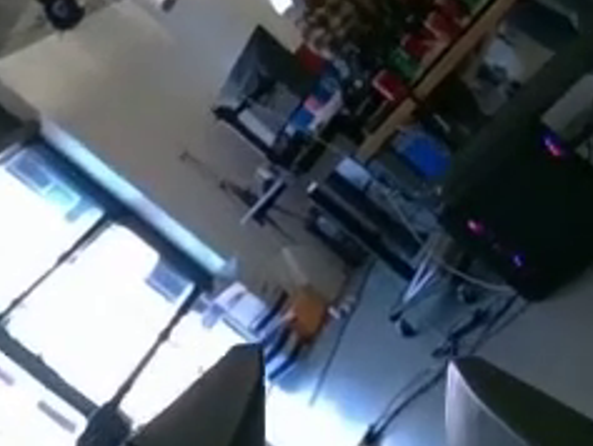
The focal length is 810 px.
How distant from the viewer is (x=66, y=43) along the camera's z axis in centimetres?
473.3

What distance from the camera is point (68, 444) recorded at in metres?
3.850

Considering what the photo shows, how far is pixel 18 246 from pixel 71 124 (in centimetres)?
77.3

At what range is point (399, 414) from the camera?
2.995 metres

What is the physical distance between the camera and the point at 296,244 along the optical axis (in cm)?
471.5

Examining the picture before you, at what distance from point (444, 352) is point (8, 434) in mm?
2068

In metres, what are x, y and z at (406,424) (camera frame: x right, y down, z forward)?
(0.395, 0.726, 2.903)

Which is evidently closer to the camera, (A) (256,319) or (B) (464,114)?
(B) (464,114)

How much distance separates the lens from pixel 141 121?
4.720 m

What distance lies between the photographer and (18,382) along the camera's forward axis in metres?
3.898

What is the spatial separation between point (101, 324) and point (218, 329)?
0.664 m

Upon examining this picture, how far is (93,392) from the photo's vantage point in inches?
160.48

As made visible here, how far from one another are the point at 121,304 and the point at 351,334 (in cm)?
127.8

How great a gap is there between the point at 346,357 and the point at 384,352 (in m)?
0.410

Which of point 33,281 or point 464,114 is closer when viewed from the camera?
point 464,114

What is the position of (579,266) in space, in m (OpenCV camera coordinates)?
(0.959, 0.151, 2.754)

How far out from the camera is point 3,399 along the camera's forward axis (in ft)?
12.541

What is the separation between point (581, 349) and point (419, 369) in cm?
81.7

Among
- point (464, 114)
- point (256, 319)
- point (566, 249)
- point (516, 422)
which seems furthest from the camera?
point (256, 319)

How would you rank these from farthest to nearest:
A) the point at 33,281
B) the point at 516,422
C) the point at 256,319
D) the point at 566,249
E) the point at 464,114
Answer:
the point at 256,319, the point at 33,281, the point at 464,114, the point at 566,249, the point at 516,422

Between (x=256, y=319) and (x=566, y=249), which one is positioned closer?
(x=566, y=249)

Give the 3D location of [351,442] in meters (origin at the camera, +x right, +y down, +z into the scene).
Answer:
(0.213, 0.852, 3.132)

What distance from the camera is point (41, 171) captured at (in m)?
4.655
